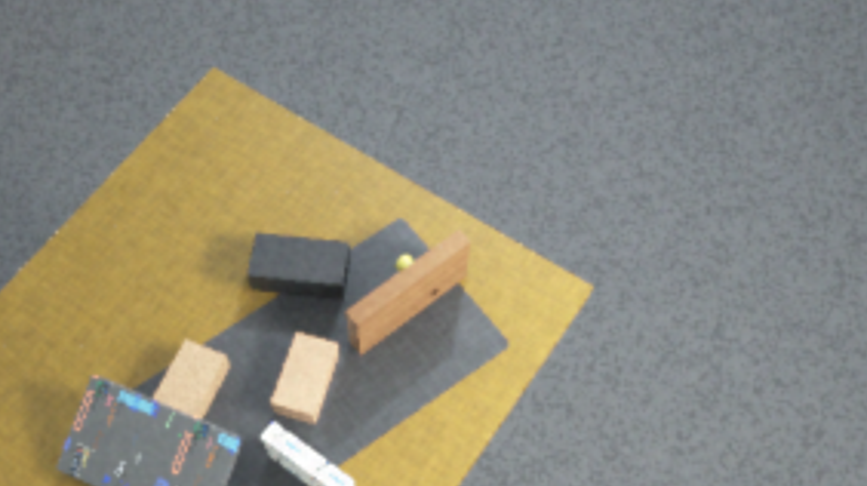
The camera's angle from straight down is 29°.
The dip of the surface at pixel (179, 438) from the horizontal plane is 22°.
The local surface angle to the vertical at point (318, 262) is 90°.
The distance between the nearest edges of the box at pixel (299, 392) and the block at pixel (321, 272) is 5.9 cm.
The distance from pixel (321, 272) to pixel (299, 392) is 14.2 cm.
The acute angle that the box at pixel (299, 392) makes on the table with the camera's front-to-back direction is 13°.
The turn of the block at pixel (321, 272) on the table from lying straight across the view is 6°.
